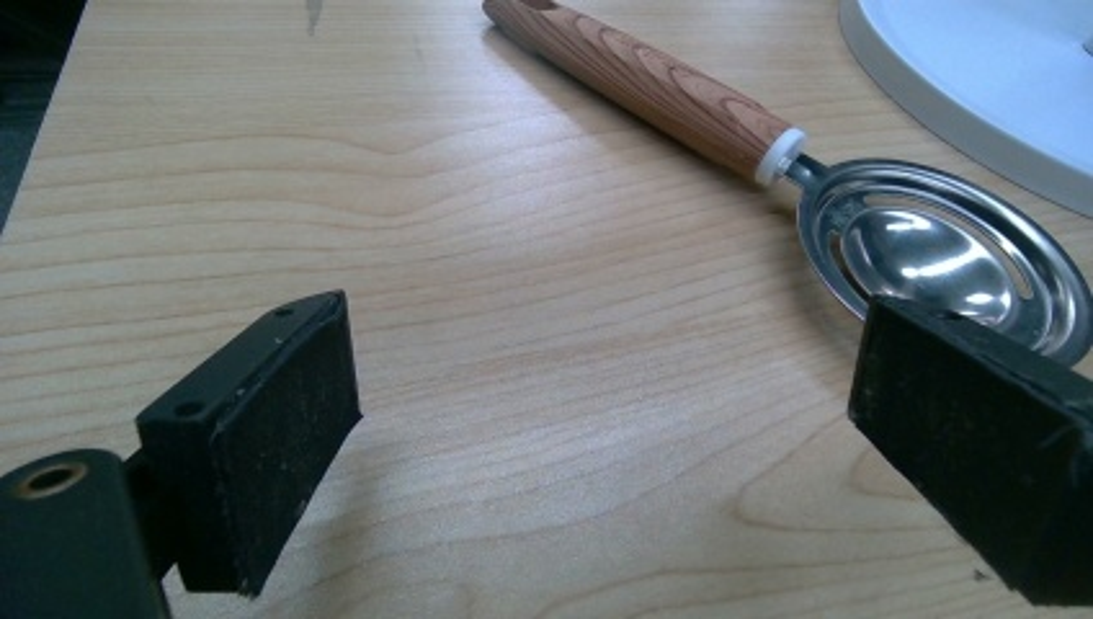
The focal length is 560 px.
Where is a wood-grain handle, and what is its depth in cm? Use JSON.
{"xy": [658, 86], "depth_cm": 16.7}
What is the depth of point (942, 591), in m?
0.11
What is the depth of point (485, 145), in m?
0.17
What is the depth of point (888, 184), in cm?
15.8
